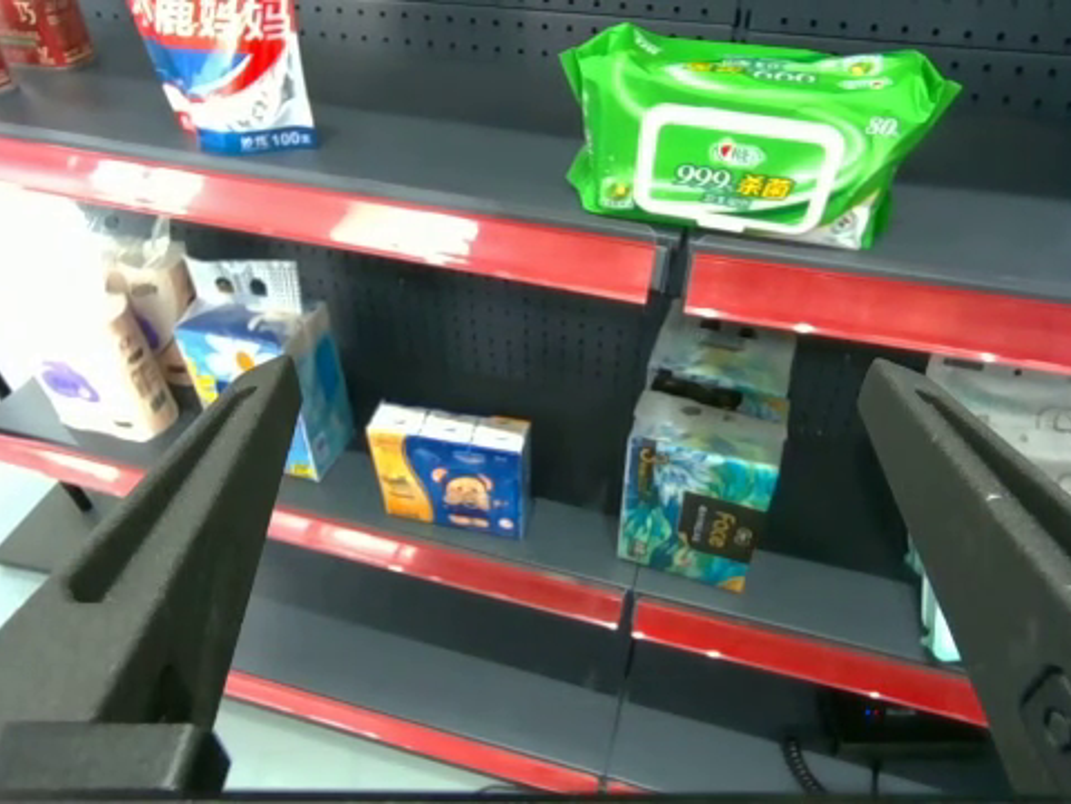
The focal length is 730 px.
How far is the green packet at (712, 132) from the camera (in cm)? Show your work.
Actual span ≈ 18.7 cm
Opposite edges: (586, 120), (908, 152)
Span in the image = √((908 - 586)² + (152 - 120)²) = 324 px
Distance from the camera = focal length · actual span / span in the image = 730 · 18.7 / 324 = 42.1 cm
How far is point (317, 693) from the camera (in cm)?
97.6
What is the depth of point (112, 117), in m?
0.602
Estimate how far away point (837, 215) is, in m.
0.449
